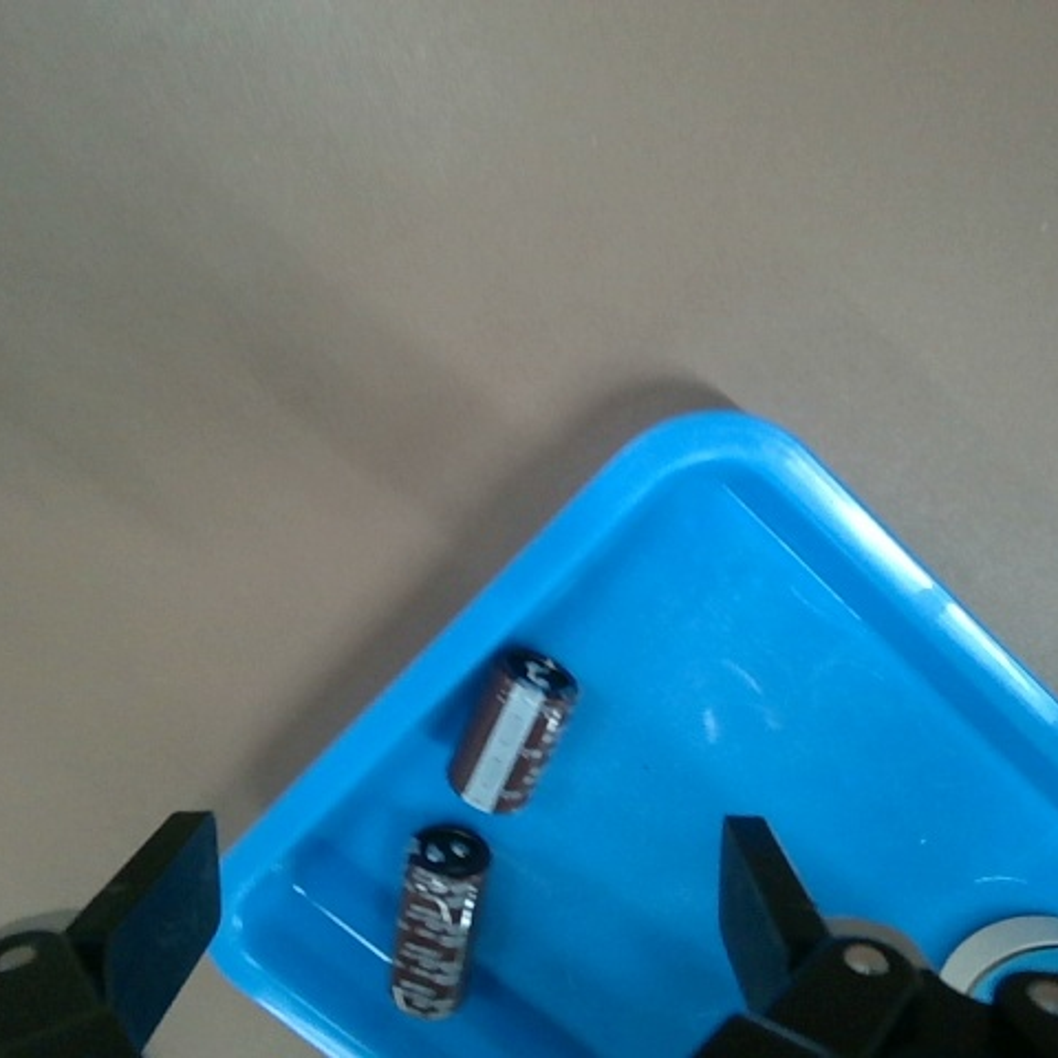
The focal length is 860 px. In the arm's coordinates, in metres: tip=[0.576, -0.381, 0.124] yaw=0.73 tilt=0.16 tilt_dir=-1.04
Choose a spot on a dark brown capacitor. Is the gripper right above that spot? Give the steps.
Dark brown capacitor: pixel (527, 704)
Going straight down, the gripper lands at: (500, 653)
Offset right in the image ≈ 0.009 m
Offset up in the image ≈ -0.012 m
Image right, in the arm's axes = (cos(yaw), sin(yaw)) = (cos(0.73), sin(0.73)) = (0.745, 0.667)
Image up, in the arm's axes = (-sin(yaw), cos(yaw)) = (-0.667, 0.745)
Move = offset right × image right + offset up × image up = 0.009 × (0.745, 0.667) + (-0.012) × (-0.667, 0.745) = (0.015, -0.003) m
Goal = tip + move = (0.576, -0.381) + (0.015, -0.003) = (0.591, -0.384) m
Length of the move = √(0.015² + (-0.003)²) = 0.015 m
Lined up (within 0.02 m)? 0.015 < 0.02, so yes
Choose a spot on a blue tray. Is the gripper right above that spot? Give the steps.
Blue tray: pixel (776, 671)
Going straight down, the gripper lands at: (500, 653)
Offset right in the image ≈ 0.091 m
Offset up in the image ≈ -0.013 m
Image right, in the arm's axes = (cos(yaw), sin(yaw)) = (cos(0.73), sin(0.73)) = (0.745, 0.667)
Image up, in the arm's axes = (-sin(yaw), cos(yaw)) = (-0.667, 0.745)
Move = offset right × image right + offset up × image up = 0.091 × (0.745, 0.667) + (-0.013) × (-0.667, 0.745) = (0.076, 0.051) m
Goal = tip + move = (0.576, -0.381) + (0.076, 0.051) = (0.652, -0.330) m
Length of the move = √(0.076² + 0.051²) = 0.092 m
Lined up (within 0.02 m)? 0.092 ≥ 0.02, so no
